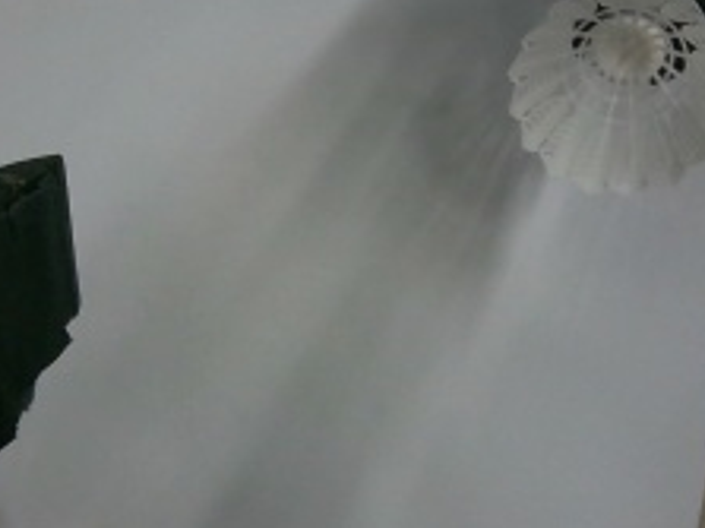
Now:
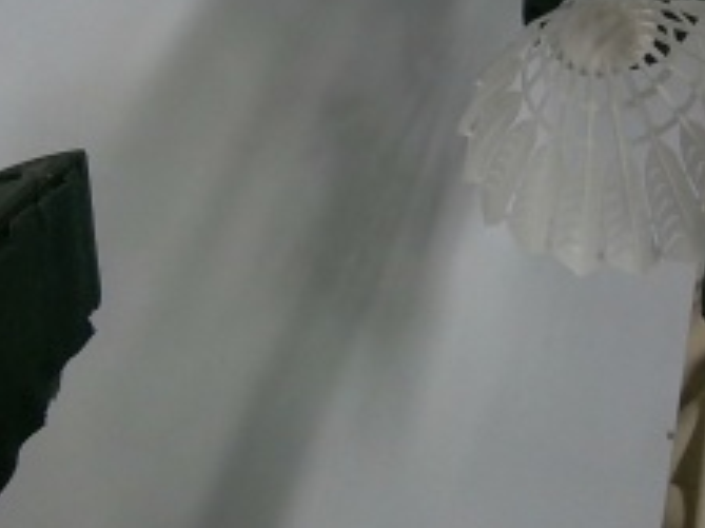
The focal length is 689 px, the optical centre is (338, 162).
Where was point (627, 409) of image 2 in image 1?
[671, 419]
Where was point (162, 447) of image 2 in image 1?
[276, 387]
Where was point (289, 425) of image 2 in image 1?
[378, 386]
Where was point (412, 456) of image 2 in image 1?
[480, 427]
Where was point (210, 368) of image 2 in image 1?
[318, 332]
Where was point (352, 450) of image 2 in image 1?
[429, 414]
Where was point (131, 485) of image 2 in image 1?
[248, 412]
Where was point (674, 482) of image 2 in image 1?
out of view
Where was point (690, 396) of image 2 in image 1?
out of view
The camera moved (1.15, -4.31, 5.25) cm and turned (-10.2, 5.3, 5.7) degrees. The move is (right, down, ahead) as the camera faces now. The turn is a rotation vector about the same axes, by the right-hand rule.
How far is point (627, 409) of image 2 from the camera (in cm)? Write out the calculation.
Same point in image 1: (671, 419)
Lens distortion: small
Without the rotation = (671, 419) rotated by (10.2, -5.3, -5.7) degrees = (599, 252)
Parallax in y = 252 - 409 = -157 px
Pixels from centre = 252 - 162 = 90 px
Depth = (focal length * move down - pixels from centre * move ahead) / parallax = (689 * (-4.31) - 90 * 5.25) / (-157) = (-2969.59 - 472.5) / (-157) = -3442.09 / (-157) = 21.9 cm
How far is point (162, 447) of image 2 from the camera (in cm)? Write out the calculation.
Same point in image 1: (276, 387)
Lens distortion: small
Without the rotation = (276, 387) rotated by (10.2, -5.3, -5.7) degrees = (231, 267)
Parallax in y = 267 - 447 = -180 px
Pixels from centre = 267 - 162 = 105 px
Depth = (focal length * move down - pixels from centre * move ahead) / parallax = (689 * (-4.31) - 105 * 5.25) / (-180) = (-2969.59 - 551.25) / (-180) = -3520.84 / (-180) = 19.6 cm
